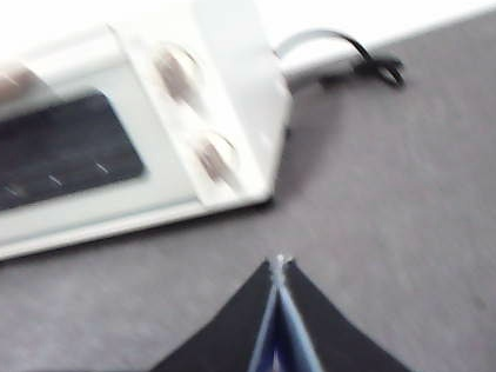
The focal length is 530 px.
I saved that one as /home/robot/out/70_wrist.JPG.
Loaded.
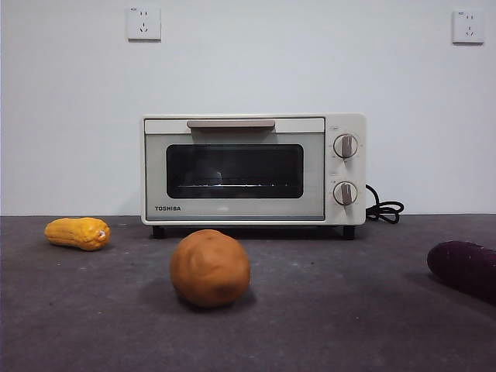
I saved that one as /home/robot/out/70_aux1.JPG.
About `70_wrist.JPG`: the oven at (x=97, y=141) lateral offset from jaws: left 15.7 centimetres
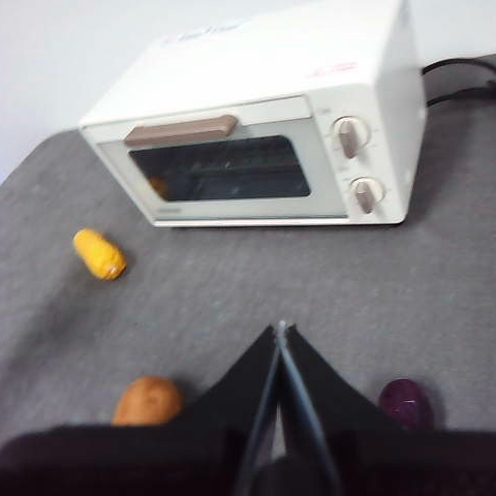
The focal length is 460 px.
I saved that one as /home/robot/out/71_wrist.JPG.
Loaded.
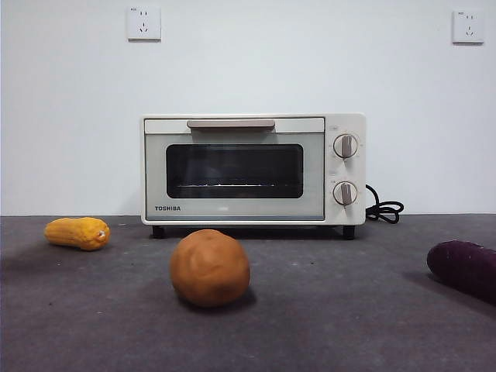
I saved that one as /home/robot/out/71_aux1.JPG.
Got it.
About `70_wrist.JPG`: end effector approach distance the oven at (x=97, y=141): 31.8 centimetres
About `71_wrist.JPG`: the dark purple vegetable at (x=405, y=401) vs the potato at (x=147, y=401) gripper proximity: the dark purple vegetable
